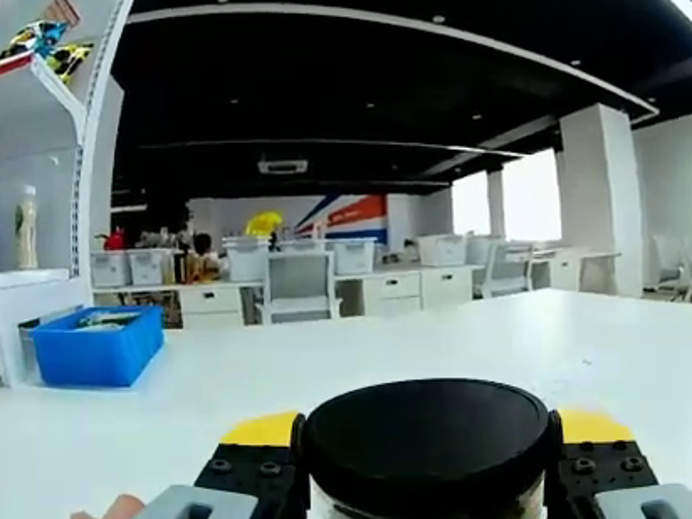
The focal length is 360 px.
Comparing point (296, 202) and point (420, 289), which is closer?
point (420, 289)

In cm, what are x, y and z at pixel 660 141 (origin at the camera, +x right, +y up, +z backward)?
(426.3, 165.1, -326.1)

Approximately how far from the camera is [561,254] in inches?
103.57

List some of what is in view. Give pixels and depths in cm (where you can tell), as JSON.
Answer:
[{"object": "white table", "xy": [212, 407], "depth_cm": 39.1}, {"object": "blue bin", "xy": [98, 341]}]

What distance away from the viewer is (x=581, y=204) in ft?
11.786

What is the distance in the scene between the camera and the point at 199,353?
62.5cm

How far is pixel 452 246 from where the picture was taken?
8.277 feet

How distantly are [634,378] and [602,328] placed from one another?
256 mm

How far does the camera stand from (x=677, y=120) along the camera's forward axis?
291.3 cm

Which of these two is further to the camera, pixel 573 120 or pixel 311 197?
pixel 311 197

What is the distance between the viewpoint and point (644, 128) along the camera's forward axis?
351.6 cm

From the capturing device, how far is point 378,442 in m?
0.091

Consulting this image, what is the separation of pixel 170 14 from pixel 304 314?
8.071 feet

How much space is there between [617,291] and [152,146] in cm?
647.3

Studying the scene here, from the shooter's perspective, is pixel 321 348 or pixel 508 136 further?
pixel 508 136

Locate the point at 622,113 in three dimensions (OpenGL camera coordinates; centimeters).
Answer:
(342.3, 189.6, -321.8)

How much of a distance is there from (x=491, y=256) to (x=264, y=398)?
7.641 feet

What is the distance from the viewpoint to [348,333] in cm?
74.6
